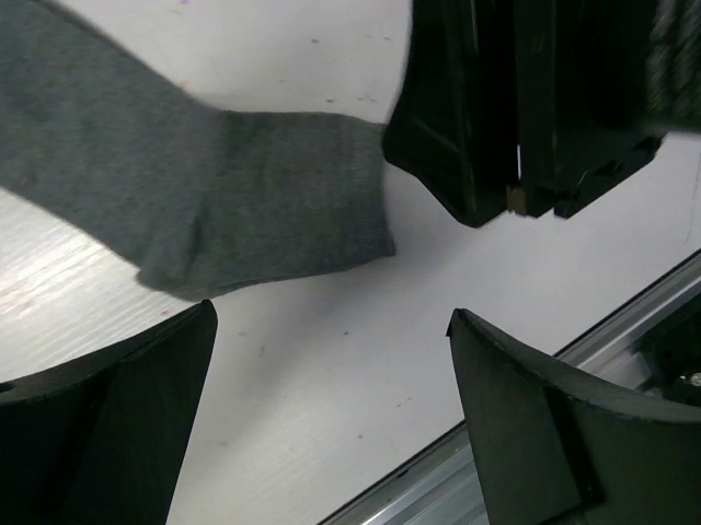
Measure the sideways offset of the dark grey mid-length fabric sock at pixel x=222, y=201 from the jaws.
Left: 62 millimeters
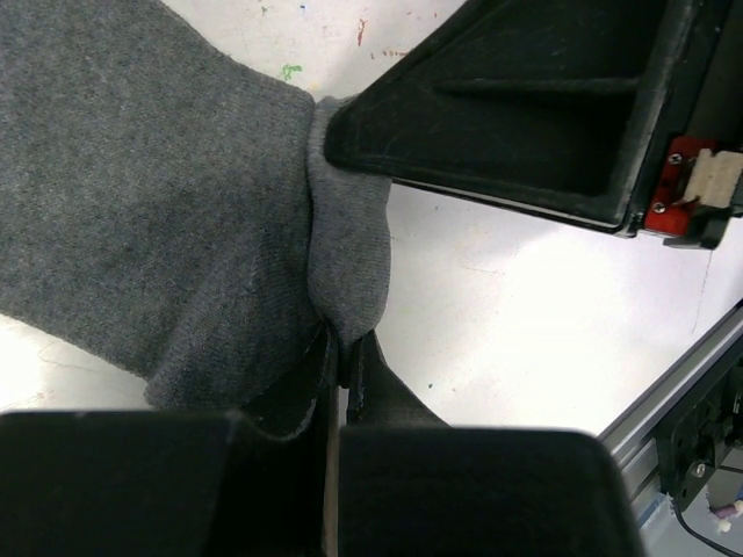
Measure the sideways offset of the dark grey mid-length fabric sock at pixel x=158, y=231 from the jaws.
Left: 50 millimeters
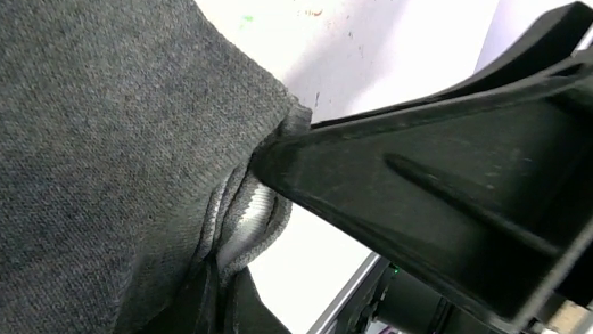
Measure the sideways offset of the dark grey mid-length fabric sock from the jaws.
Left: 29 millimeters
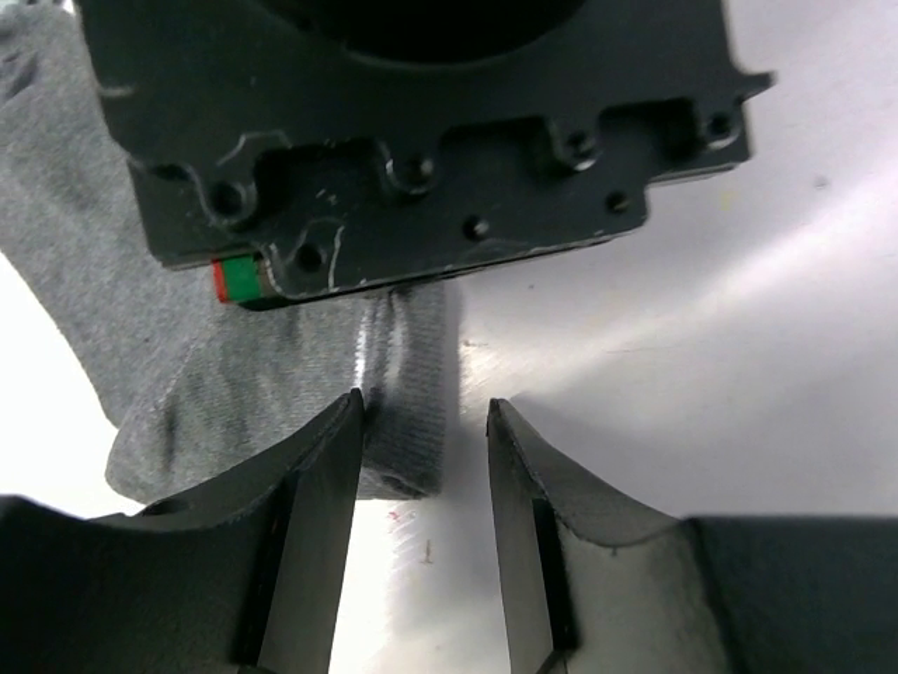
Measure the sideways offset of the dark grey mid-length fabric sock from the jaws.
Left: 69 millimeters
